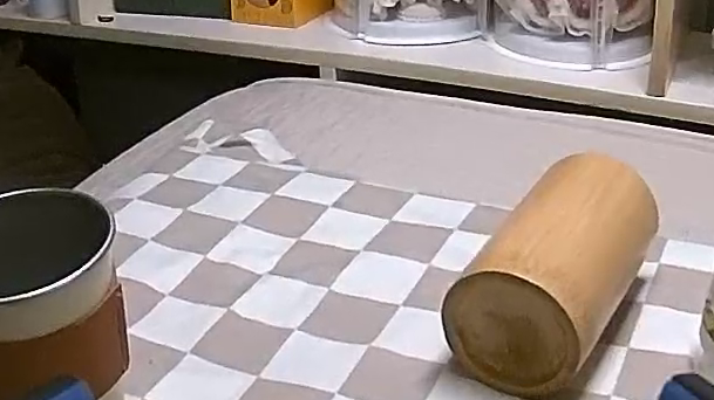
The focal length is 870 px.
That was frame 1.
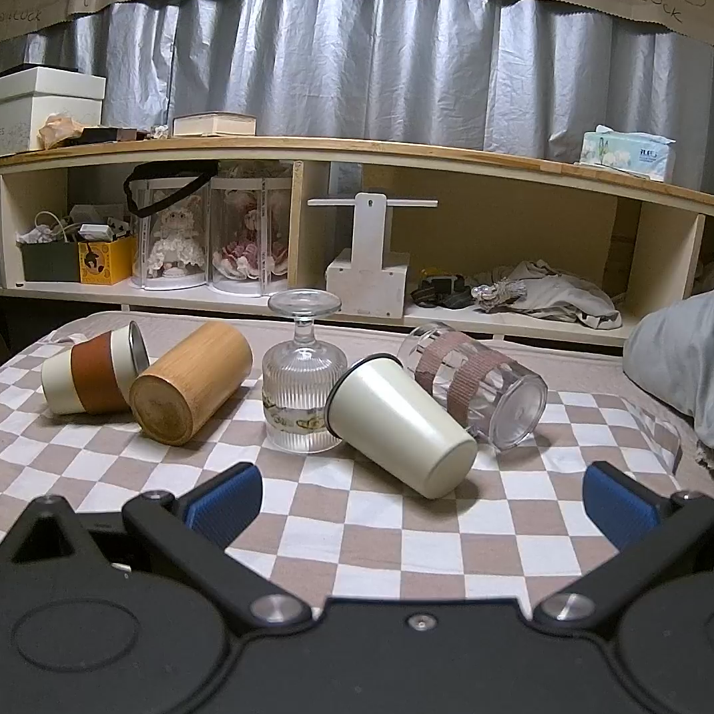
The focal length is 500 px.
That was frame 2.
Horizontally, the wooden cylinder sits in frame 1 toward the right.
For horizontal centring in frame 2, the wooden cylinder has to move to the right.
